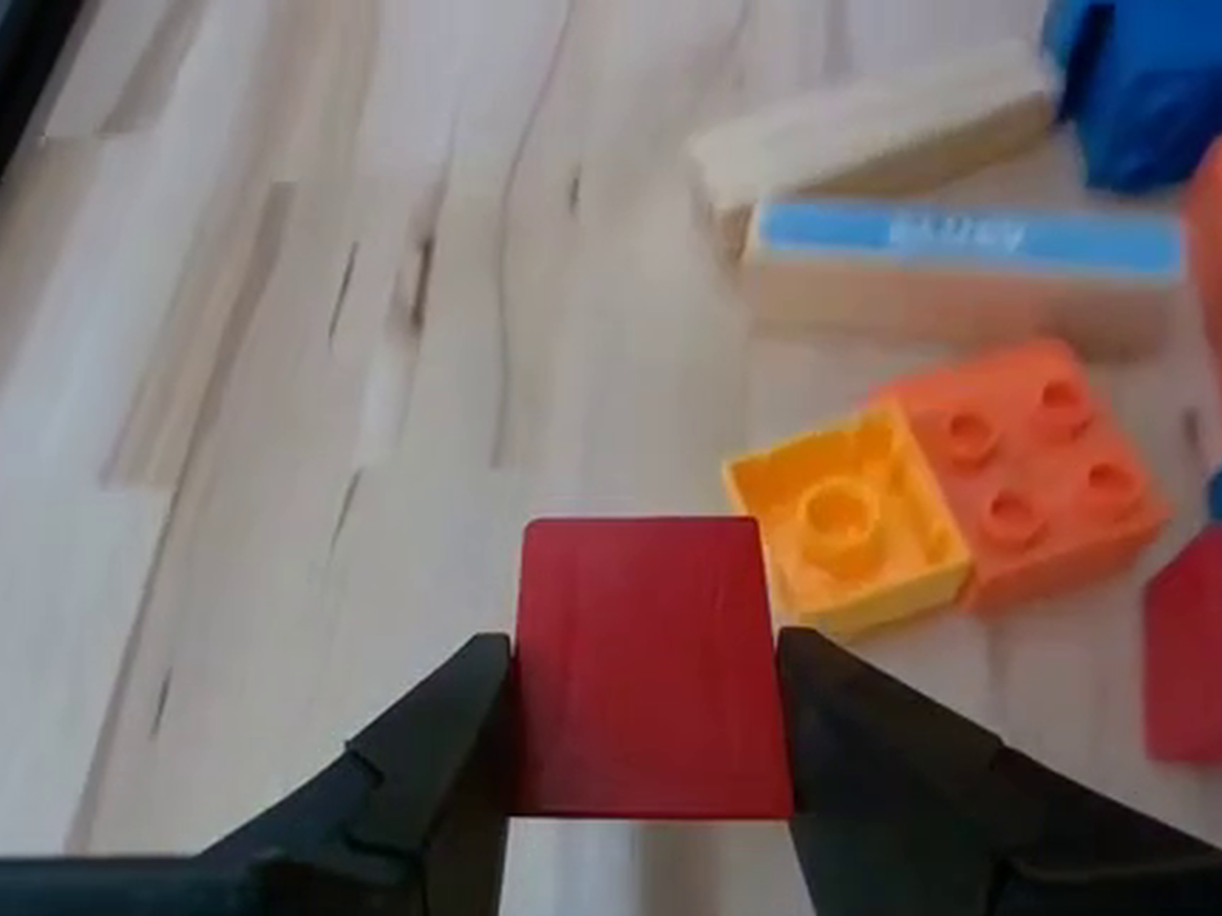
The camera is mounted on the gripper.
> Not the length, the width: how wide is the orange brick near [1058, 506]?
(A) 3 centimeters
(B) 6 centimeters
(A)
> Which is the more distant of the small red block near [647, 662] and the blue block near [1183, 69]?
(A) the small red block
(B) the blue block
(B)
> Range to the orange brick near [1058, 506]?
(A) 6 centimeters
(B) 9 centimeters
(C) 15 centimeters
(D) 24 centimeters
(C)
